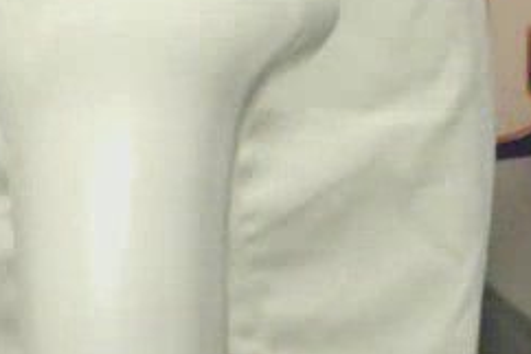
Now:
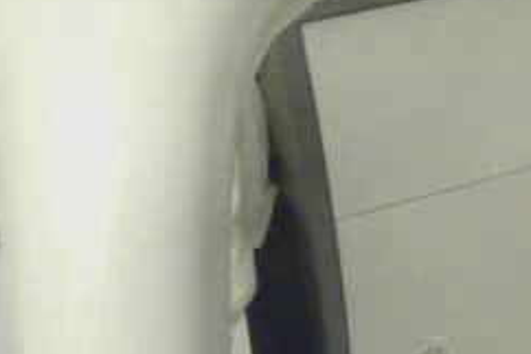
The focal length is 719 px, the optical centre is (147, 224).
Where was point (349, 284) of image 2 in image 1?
out of view
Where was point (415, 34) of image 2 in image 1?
out of view
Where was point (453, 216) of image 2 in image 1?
out of view
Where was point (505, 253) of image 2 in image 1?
out of view
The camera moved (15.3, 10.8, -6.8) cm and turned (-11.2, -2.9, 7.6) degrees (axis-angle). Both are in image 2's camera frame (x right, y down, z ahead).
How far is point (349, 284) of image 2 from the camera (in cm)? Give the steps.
Match in image 1: out of view, so can't triangulate
Estimated depth ≈ 47.8 cm
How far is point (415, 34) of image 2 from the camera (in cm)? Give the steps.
Match in image 1: out of view, so can't triangulate
Estimated depth ≈ 38.6 cm
